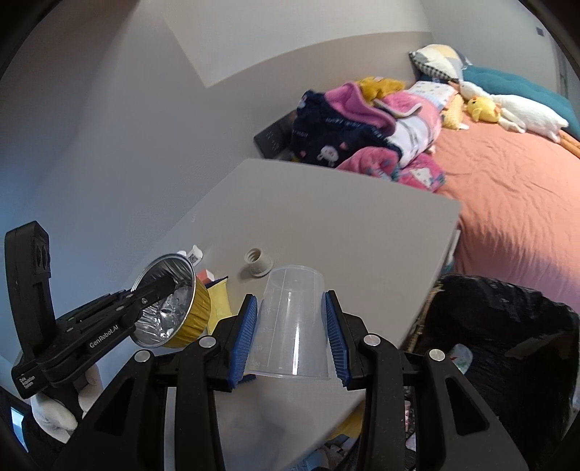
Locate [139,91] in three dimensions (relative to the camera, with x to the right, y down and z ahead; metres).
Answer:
(-0.312, -0.315, 0.296)

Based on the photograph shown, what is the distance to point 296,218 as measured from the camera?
323mm

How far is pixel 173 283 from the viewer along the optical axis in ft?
0.604

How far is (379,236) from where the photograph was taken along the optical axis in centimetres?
24.8

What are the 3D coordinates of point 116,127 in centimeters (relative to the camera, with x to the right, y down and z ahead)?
(-35.1, -23.5, 29.8)

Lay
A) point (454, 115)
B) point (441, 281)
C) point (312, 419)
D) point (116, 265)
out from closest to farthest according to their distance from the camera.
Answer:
point (312, 419) → point (441, 281) → point (116, 265) → point (454, 115)

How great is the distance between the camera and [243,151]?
530mm

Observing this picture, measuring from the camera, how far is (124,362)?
27.1cm

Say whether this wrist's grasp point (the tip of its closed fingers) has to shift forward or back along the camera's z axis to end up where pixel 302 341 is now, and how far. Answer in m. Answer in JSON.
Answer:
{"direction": "back", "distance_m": 0.031}

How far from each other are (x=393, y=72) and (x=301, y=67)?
2.435 ft

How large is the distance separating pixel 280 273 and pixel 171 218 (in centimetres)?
44.1

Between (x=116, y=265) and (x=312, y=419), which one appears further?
(x=116, y=265)

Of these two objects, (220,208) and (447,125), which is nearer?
(220,208)

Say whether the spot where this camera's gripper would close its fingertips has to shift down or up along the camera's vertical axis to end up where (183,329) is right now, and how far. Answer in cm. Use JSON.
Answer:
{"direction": "down", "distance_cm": 2.6}

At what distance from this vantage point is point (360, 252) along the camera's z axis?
245mm

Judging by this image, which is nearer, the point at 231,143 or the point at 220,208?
the point at 220,208

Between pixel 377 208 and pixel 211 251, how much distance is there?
0.874 ft

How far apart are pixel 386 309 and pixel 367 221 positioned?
118 millimetres

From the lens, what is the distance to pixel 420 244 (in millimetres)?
219

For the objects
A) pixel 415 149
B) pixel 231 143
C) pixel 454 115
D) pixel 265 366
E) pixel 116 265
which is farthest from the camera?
pixel 454 115

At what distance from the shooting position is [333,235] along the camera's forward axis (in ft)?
0.905

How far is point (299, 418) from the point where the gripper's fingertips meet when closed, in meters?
0.126

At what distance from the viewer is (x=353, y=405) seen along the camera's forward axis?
150 millimetres

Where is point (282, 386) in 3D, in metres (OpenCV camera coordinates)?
(-0.007, 0.137, 0.183)

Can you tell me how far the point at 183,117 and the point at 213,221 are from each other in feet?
0.827

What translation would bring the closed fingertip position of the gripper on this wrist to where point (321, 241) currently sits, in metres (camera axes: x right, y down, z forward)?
(0.038, -0.039, 0.149)

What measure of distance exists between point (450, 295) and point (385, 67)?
1142 millimetres
